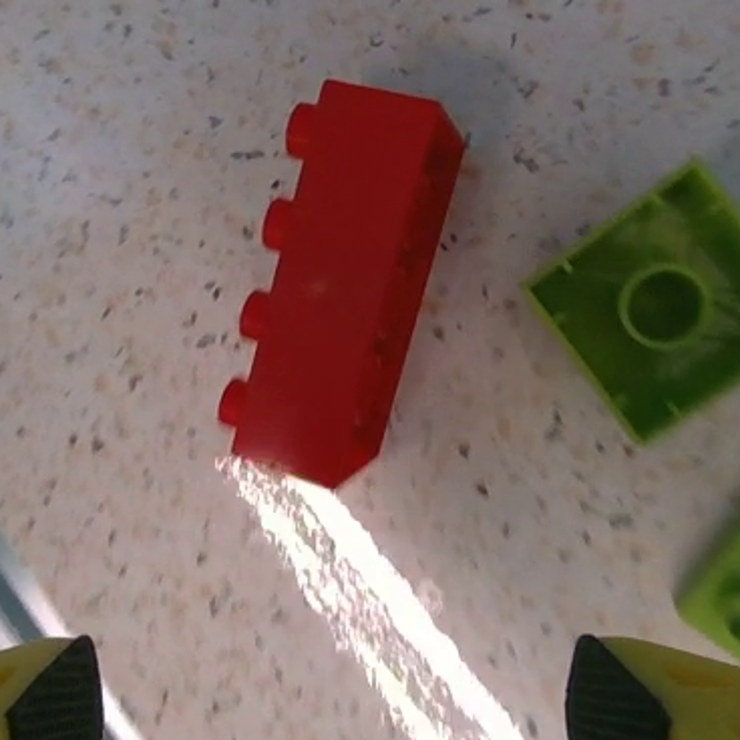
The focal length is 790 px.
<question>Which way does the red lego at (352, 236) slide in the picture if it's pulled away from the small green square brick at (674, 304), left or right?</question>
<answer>left</answer>
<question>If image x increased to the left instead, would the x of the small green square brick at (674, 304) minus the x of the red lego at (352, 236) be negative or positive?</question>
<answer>negative</answer>
